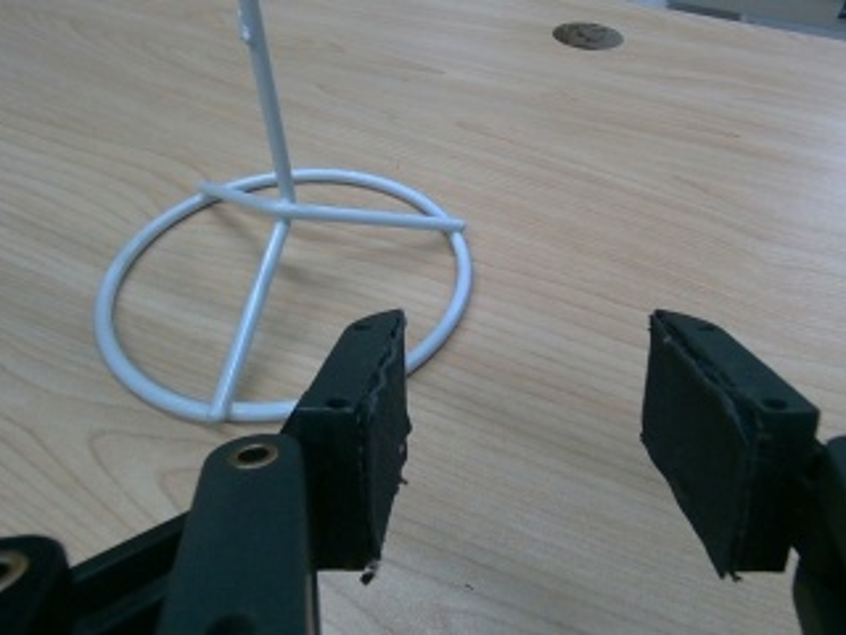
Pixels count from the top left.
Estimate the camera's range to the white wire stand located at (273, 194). Around 26 centimeters.
